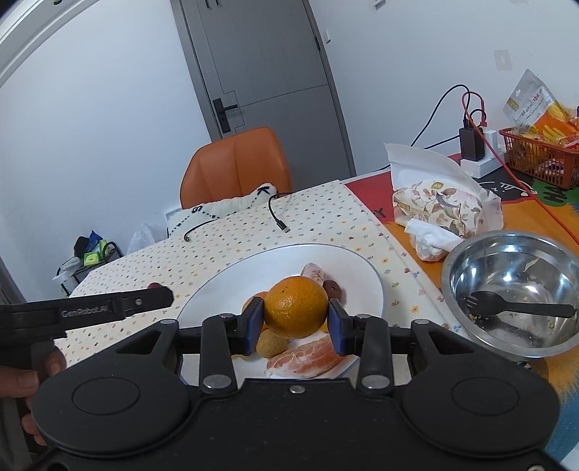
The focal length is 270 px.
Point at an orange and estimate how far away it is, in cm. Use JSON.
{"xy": [296, 303], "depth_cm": 12.3}
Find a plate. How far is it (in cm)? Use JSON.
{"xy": [258, 272], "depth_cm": 32.3}
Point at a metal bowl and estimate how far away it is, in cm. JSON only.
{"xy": [525, 267], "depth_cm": 18.4}
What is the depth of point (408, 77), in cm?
85.5
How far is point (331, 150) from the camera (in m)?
1.815
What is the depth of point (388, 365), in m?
0.063
